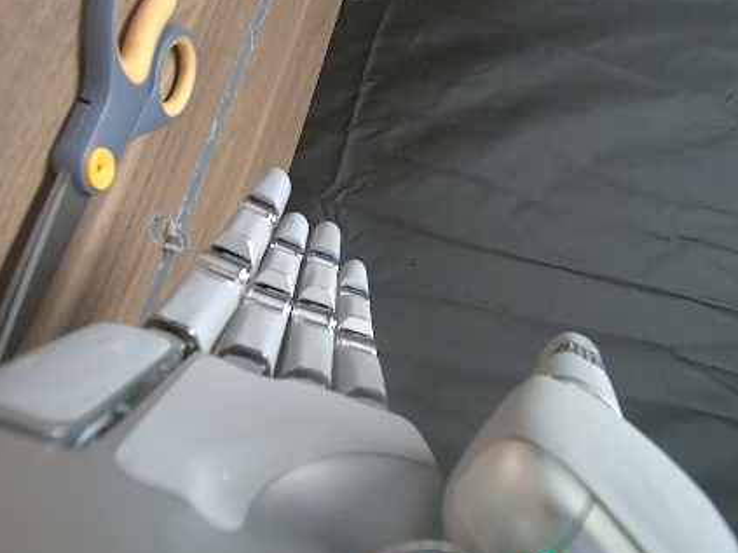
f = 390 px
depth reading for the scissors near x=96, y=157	16 cm.
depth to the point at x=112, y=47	16 cm.
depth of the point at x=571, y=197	65 cm.
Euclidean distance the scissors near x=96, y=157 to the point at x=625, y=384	67 cm.
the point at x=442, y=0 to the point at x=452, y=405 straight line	64 cm.
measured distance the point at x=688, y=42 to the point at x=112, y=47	97 cm.
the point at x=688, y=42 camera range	75 cm.
